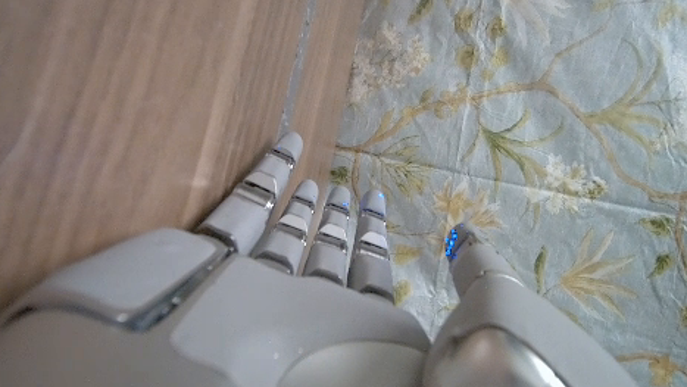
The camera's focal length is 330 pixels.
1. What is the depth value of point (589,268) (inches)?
16.7 in
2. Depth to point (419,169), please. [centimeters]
46.8 cm
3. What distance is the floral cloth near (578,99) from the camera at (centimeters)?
43.7 cm
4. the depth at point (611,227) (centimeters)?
42.2 cm
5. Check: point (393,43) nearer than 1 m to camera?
yes
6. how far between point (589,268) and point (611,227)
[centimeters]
5.8 cm
